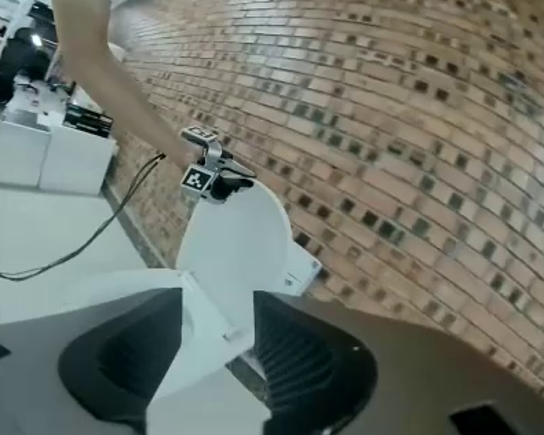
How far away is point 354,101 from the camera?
0.70 m

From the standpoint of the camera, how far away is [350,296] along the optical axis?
0.70 metres

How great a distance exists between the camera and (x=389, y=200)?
0.66 meters

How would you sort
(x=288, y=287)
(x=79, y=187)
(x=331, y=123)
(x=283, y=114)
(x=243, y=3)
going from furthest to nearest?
(x=79, y=187) → (x=243, y=3) → (x=283, y=114) → (x=331, y=123) → (x=288, y=287)

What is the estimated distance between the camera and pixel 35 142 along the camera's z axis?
27.02 inches

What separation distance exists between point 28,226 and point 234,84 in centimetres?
145.2

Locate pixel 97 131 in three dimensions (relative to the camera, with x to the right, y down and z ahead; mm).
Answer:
(-1239, -608, 1066)

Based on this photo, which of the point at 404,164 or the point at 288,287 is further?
the point at 404,164

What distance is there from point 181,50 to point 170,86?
12.77 inches

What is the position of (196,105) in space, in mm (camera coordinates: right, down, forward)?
(-418, -653, 1035)

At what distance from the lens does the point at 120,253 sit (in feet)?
3.58

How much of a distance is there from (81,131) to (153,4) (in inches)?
85.50

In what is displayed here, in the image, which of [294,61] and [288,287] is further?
[294,61]

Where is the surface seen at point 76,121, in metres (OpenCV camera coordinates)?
(-1.317, -0.642, 0.920)

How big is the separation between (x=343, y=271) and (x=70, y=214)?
5.511 feet

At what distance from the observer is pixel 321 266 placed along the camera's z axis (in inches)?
29.40

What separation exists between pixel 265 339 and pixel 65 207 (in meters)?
1.74

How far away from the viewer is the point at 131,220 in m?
1.25

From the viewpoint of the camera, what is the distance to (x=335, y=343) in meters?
0.08

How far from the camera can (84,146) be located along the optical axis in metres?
1.00

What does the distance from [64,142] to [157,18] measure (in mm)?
1755

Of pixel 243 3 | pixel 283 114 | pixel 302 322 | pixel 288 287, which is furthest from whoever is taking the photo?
pixel 243 3

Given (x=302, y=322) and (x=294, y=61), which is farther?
(x=294, y=61)
